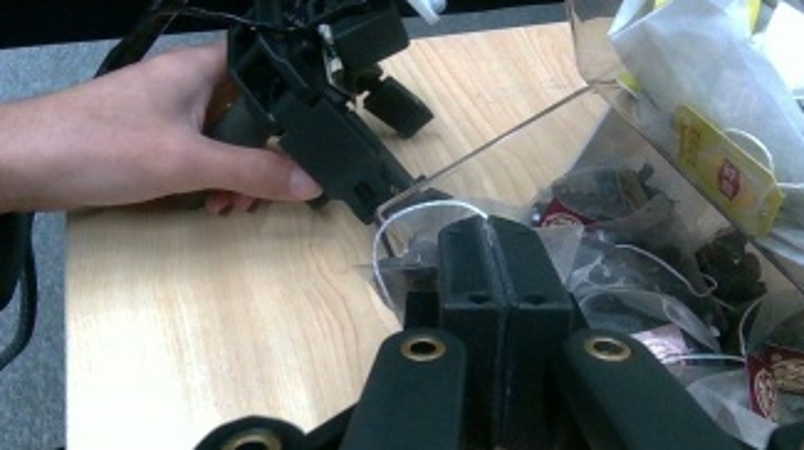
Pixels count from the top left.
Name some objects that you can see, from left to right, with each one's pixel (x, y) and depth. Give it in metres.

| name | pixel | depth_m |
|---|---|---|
| tea bag | [622, 310] | 0.167 |
| tea bag | [723, 396] | 0.141 |

